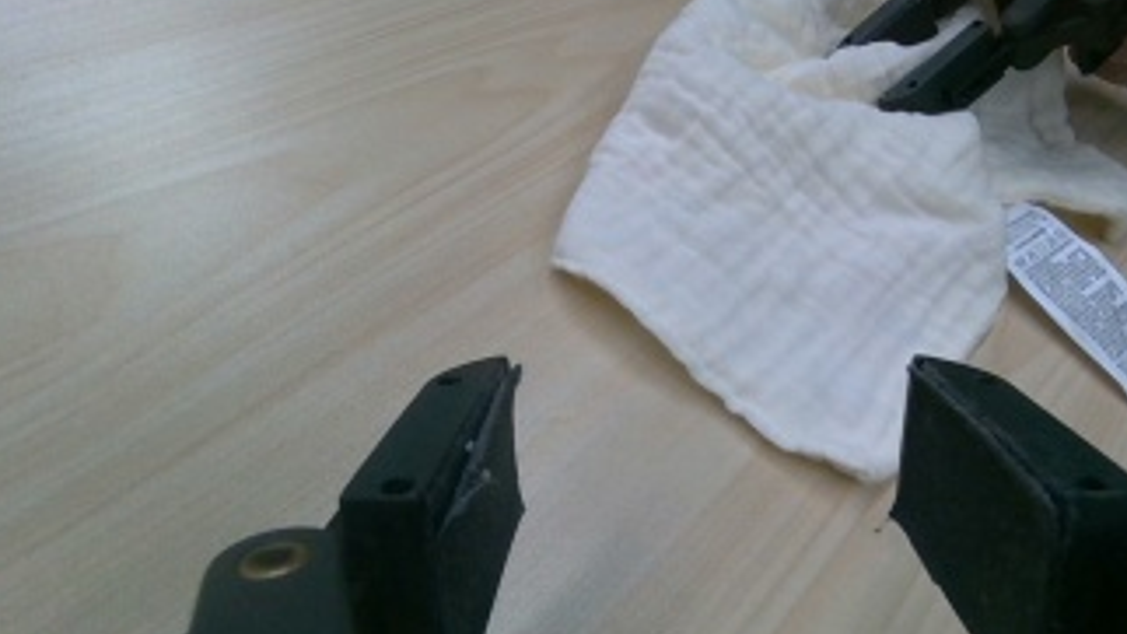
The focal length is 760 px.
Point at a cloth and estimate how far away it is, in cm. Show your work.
Pixel: (782, 225)
Edges: (658, 40), (993, 316)
Size in pixels = sqrt((993 - 658)^2 + (316 - 40)^2) = 434 px
Actual size ≈ 14.0 cm
Distance from the camera = focal length * actual size / size in pixels = 760 * 14.0 / 434 = 24.5 cm
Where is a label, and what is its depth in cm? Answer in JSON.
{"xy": [1065, 274], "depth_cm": 24.4}
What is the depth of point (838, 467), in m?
0.187
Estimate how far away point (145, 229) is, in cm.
18.6
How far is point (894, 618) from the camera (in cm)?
16.7
